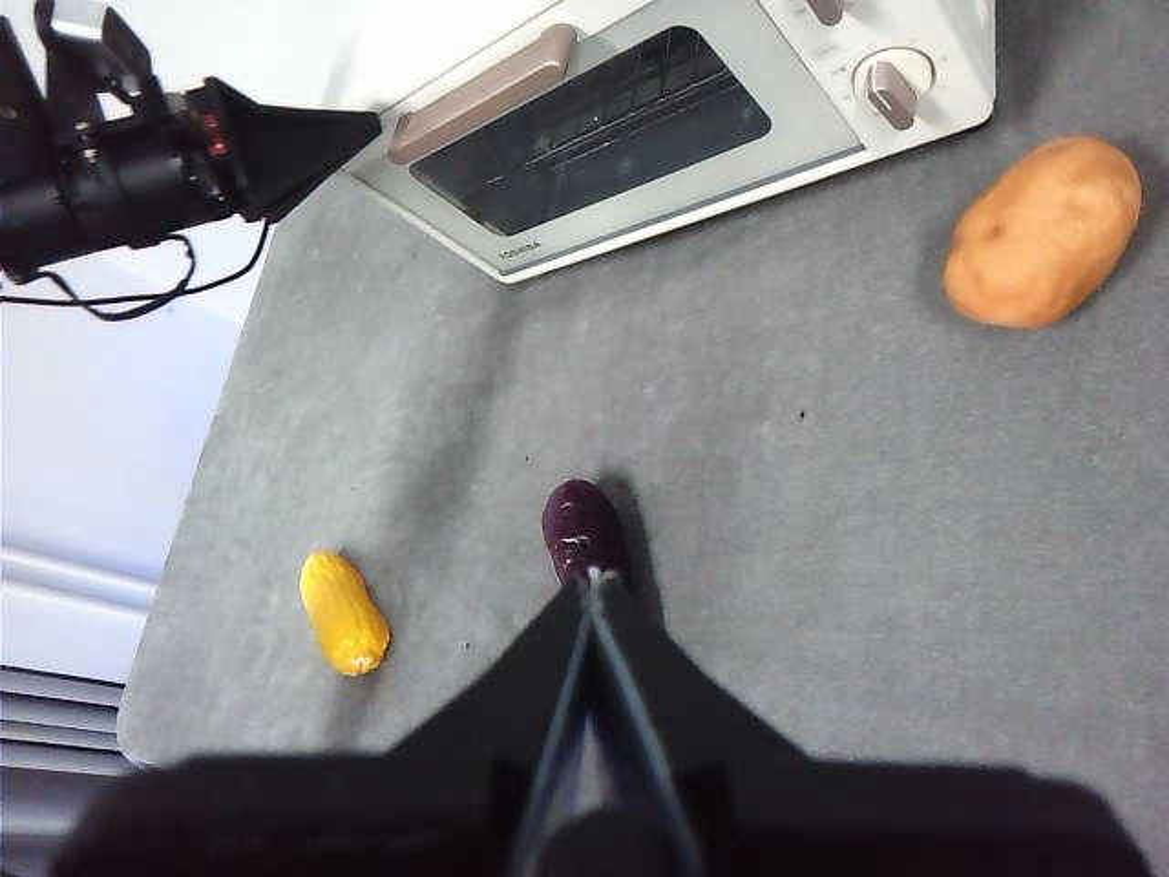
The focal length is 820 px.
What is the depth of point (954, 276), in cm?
37.8
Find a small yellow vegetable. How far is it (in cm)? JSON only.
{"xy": [346, 614], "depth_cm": 61.0}
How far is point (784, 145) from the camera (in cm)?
45.7
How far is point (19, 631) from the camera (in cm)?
131.3
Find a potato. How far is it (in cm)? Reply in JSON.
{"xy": [1042, 231], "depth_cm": 35.2}
